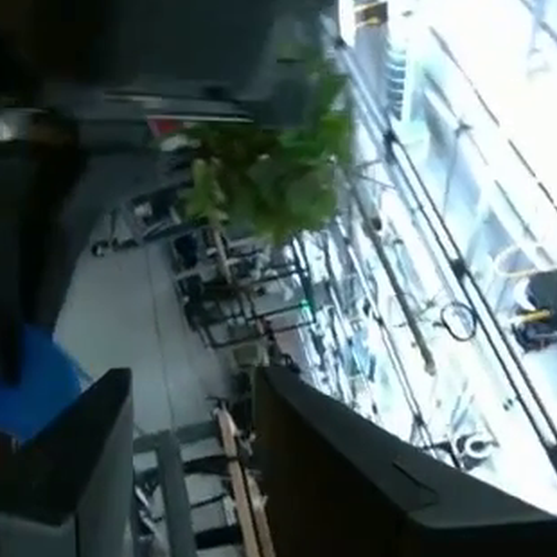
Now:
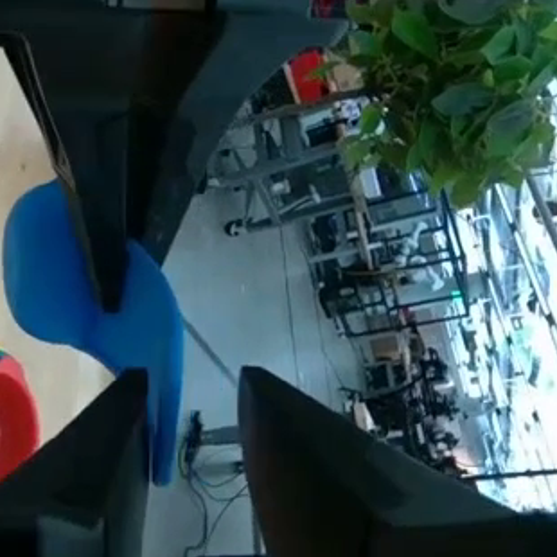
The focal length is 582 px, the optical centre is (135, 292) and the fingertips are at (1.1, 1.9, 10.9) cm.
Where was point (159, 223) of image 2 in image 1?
[46, 303]
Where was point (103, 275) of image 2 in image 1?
[3, 357]
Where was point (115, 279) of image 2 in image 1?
[14, 358]
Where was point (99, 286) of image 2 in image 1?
[0, 366]
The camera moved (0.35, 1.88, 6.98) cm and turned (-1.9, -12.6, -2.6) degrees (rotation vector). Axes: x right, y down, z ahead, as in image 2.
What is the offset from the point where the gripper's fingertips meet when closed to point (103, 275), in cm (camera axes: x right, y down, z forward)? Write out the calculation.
Same point in image 1: (3, 357)
Lens distortion: small
Without the rotation = (3, 357) rotated by (1.9, 12.6, 2.6) degrees = (131, 333)
Disparity in y = 333 - 275 = 58 px
Pixels from centre = 333 - 292 = 41 px
Depth = (focal length · move down - pixels from centre · move ahead) / disparity = (582 · 1.88 - 41 · 6.98) / 58 = (1094.16 - 286.18) / 58 = 807.98 / 58 = 13.9 cm
Right of the camera = (x - centre x) · depth / focal length = (103 - 135) · 13.9 / 582 = -0.8 cm
Down from the camera = (y - centre y) · depth / focal length = (275 - 292) · 13.9 / 582 = -0.4 cm
From the fingertips = (right, down, depth) - fingertips = (-0.8, -0.4, 13.9) - (1.1, 1.9, 10.9) = (-1.9, -2.3, 3.0) cm
Would the fingertips close on that exact spot? no
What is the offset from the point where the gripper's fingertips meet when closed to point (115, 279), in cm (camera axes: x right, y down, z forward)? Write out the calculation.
Same point in image 1: (14, 358)
Lens distortion: small
Without the rotation = (14, 358) rotated by (1.9, 12.6, 2.6) degrees = (141, 335)
Disparity in y = 335 - 279 = 56 px
Pixels from centre = 335 - 292 = 43 px
Depth = (focal length · move down - pixels from centre · move ahead) / disparity = (582 · 1.88 - 43 · 6.98) / 56 = (1094.16 - 300.14) / 56 = 794.02 / 56 = 14.2 cm
Right of the camera = (x - centre x) · depth / focal length = (115 - 135) · 14.2 / 582 = -0.5 cm
Down from the camera = (y - centre y) · depth / focal length = (279 - 292) · 14.2 / 582 = -0.3 cm
From the fingertips = (right, down, depth) - fingertips = (-0.5, -0.3, 14.2) - (1.1, 1.9, 10.9) = (-1.6, -2.2, 3.3) cm
Would the fingertips close on that exact spot? no
